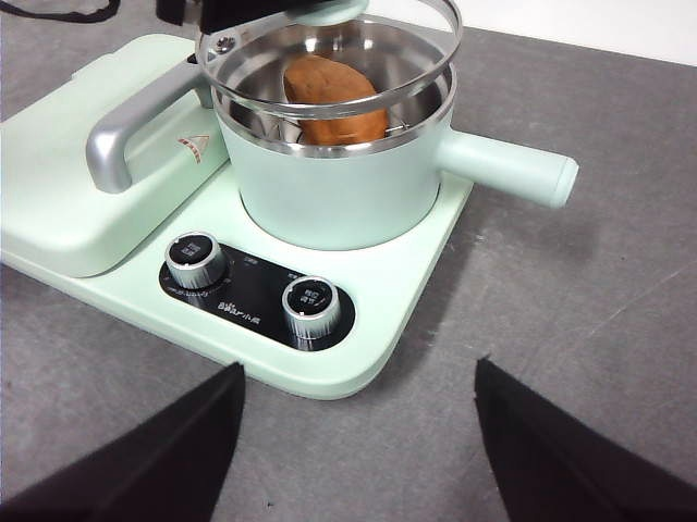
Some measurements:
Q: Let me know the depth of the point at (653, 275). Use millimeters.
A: About 387 mm
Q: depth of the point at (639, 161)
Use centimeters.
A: About 47.9 cm
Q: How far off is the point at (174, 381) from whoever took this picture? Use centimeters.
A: About 33.6 cm
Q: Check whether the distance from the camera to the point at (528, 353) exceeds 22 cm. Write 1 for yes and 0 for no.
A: 1
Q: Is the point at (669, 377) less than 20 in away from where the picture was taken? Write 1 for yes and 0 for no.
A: 1
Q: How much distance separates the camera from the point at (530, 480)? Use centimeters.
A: About 9.0 cm
